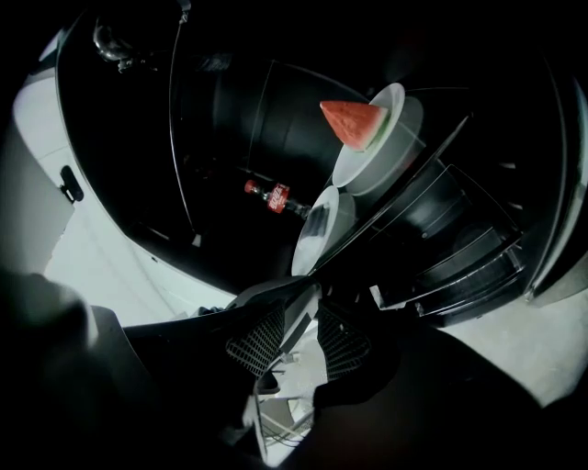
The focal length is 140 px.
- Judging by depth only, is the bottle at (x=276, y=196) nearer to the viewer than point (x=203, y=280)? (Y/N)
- N
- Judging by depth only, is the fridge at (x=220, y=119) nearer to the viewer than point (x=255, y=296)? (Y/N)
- N
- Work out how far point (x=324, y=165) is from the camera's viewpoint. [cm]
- Approximately 28.8 cm
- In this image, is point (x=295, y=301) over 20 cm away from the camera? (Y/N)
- N
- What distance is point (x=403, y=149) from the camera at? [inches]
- Approximately 3.5 in
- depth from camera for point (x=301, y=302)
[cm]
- Approximately 12.4 cm
